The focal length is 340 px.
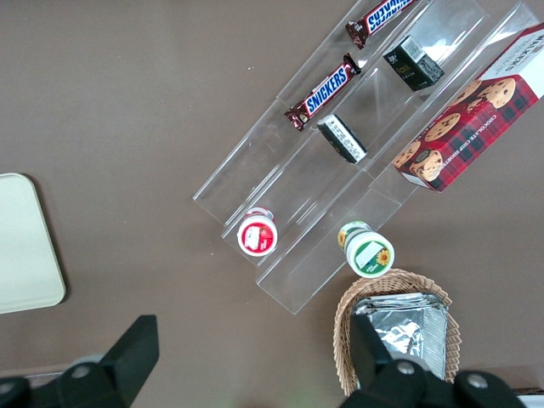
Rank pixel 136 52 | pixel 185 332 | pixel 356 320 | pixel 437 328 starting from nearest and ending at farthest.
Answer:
pixel 356 320 → pixel 136 52 → pixel 437 328 → pixel 185 332

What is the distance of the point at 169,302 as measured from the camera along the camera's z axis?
0.647m

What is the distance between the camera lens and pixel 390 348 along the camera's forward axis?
2.029 feet

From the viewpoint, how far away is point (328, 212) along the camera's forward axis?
23.88 inches

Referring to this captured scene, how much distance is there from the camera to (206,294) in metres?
0.645

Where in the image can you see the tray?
(21, 246)

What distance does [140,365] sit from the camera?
0.123m

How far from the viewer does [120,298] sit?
64.8 centimetres

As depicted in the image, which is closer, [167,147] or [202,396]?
[167,147]

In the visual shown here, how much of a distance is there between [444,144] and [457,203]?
30.1cm

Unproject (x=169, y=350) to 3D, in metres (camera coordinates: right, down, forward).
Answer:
(-0.210, 0.292, 0.662)

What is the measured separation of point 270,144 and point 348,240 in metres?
0.257

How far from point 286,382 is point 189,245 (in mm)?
340

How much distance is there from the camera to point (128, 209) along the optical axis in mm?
613

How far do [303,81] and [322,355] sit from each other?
1.715 feet

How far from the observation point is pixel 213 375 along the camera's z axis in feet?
2.213

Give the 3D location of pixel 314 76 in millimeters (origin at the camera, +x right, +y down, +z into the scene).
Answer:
(64, -213, 574)

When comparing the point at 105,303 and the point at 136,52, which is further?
the point at 105,303
